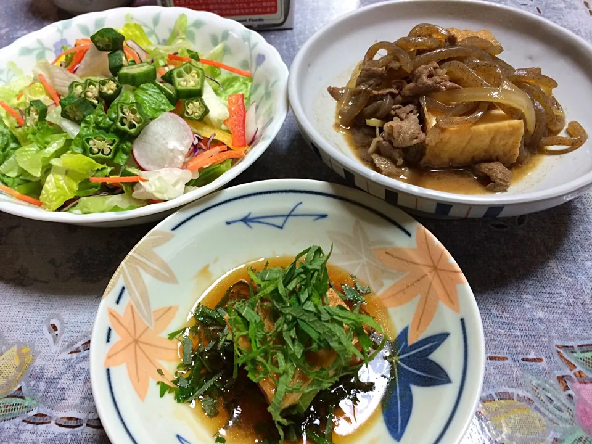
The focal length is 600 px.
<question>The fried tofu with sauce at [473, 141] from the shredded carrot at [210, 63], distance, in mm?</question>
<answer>I'd say 173 millimetres.</answer>
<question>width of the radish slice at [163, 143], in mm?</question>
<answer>36 millimetres wide.</answer>
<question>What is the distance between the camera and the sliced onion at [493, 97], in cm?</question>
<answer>I'd say 31.7 centimetres.</answer>
